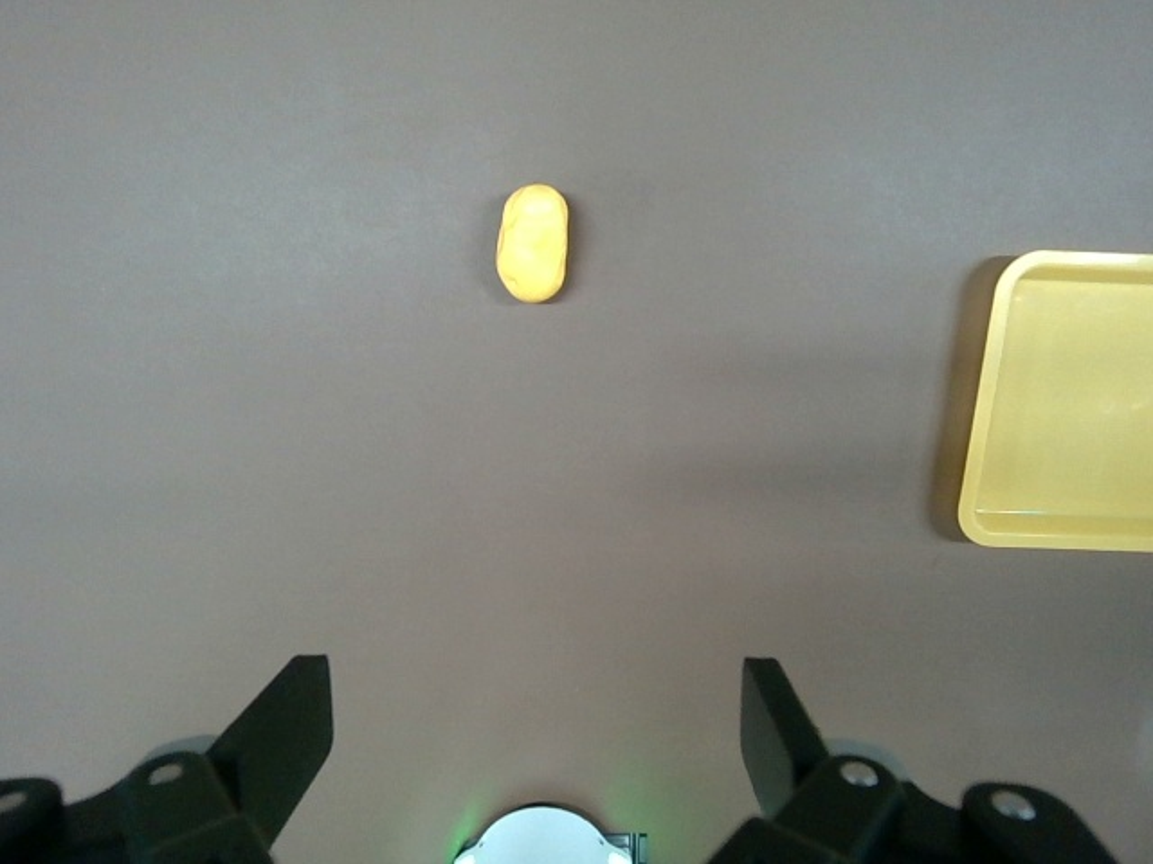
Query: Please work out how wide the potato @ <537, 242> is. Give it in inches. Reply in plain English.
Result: It's about 2.2 inches across.
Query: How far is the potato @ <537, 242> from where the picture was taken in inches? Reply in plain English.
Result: Around 21.3 inches.
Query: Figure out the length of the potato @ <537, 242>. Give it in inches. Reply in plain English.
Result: Maybe 3.6 inches.
